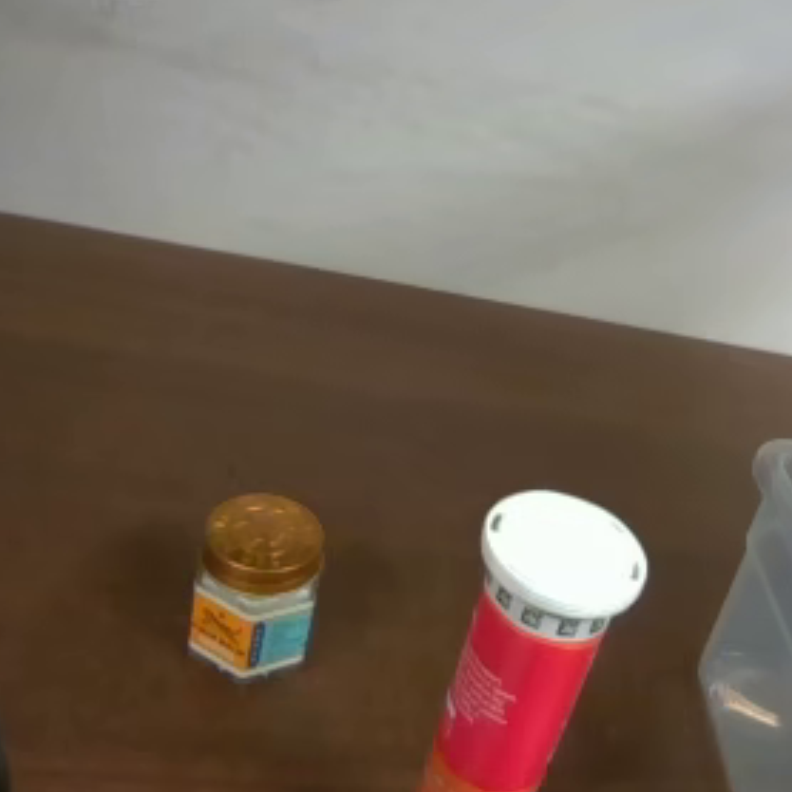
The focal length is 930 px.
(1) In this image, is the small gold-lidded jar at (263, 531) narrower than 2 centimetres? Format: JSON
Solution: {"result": false}
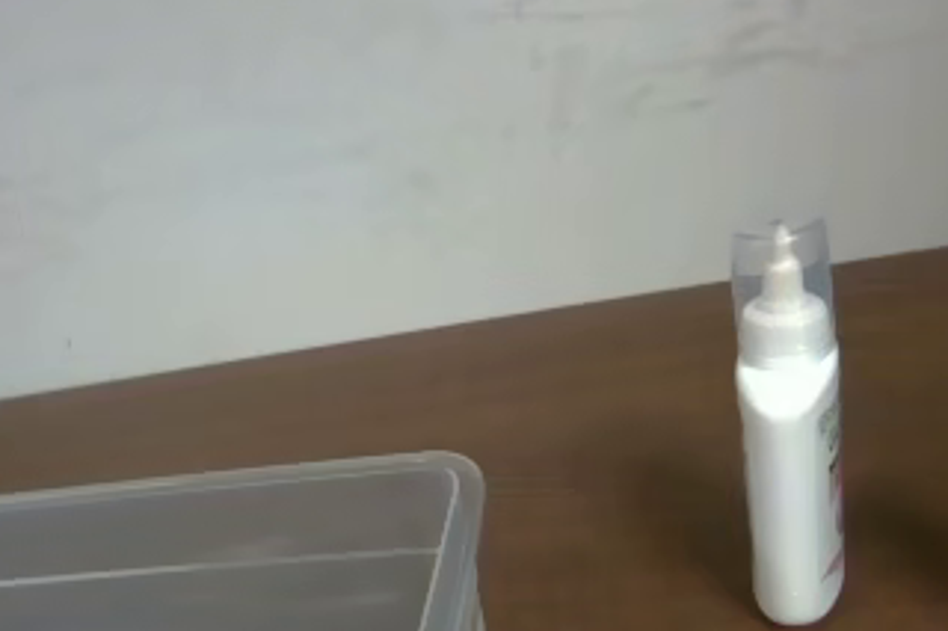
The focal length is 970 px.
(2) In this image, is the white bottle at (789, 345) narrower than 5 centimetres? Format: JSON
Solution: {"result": true}
